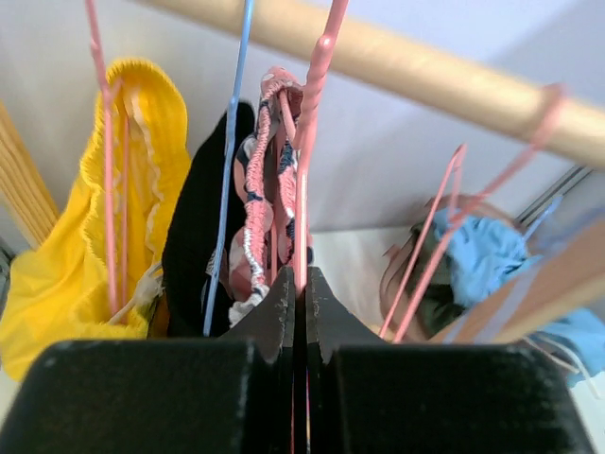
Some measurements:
<question>Depth reading at the wooden rail near (425, 79)? (in centimeters)</question>
<answer>18.1</answer>
<question>Depth reading at the yellow garment near (57, 285)? (in centimeters)</question>
<answer>52.7</answer>
<question>Depth reading at the spot at (410, 90)? (in centimeters)</question>
<answer>18.6</answer>
<question>Depth reading at the spot at (169, 28)? (in centimeters)</question>
<answer>40.4</answer>
<question>Depth reading at the spot at (49, 296)? (in centimeters)</question>
<answer>53.6</answer>
<question>Depth reading at the spot at (462, 148)? (in centimeters)</question>
<answer>66.7</answer>
<question>What's nearer the camera in this picture, the spot at (142, 56) or the spot at (137, 336)?</question>
<answer>spot at (137, 336)</answer>
